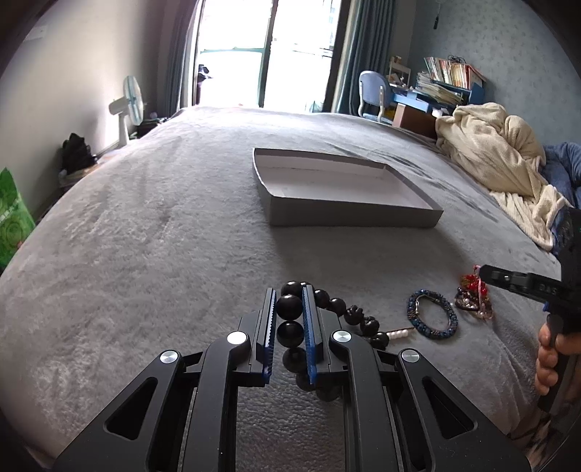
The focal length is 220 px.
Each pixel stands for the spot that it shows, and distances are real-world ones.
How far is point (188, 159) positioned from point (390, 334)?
16.89 inches

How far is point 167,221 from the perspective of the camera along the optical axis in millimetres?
226

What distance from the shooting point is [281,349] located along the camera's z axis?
13.5 cm

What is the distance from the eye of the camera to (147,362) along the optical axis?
0.339 feet

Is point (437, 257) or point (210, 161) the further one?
point (210, 161)

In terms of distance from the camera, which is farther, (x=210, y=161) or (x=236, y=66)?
(x=236, y=66)

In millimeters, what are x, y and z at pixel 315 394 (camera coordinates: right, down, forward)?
(15, 94, 112)

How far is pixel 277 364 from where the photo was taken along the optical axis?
4.96 inches

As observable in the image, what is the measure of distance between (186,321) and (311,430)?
0.109 metres

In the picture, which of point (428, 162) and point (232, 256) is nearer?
point (232, 256)

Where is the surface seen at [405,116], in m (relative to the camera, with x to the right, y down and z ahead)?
(0.698, -0.751, 1.076)

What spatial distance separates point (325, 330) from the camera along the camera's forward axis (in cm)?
8.5

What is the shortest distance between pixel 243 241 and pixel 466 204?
604 mm

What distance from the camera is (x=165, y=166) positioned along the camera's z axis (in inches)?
13.50

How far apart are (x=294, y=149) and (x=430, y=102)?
143.6 centimetres

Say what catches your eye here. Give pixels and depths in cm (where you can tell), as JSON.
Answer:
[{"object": "shallow grey box", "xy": [341, 189], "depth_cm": 37.1}, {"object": "blue beaded bracelet", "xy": [432, 314]}, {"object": "dark bead bracelet", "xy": [337, 306]}, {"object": "green bag", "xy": [11, 222]}, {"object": "bed", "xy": [145, 236], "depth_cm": 20.0}]

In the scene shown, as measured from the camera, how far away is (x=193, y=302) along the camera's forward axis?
0.503 ft

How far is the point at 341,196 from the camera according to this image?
0.349 metres
